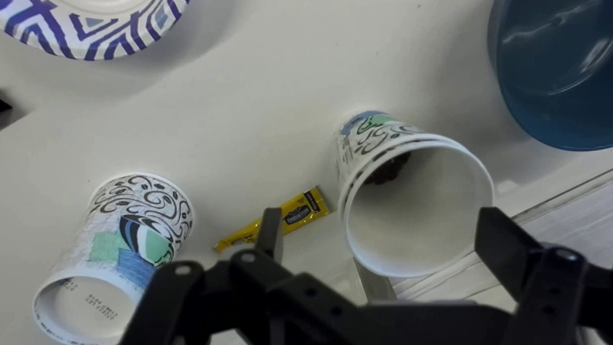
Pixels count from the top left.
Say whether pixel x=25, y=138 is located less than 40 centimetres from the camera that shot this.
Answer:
yes
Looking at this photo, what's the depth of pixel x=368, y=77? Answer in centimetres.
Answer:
29.6 centimetres from the camera.
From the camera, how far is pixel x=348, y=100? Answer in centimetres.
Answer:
30.3 centimetres.
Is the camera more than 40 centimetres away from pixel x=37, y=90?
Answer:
no
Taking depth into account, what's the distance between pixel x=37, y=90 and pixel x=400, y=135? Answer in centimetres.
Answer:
I'd say 26.4 centimetres.
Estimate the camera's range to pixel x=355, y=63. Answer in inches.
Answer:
Close to 11.4 inches.
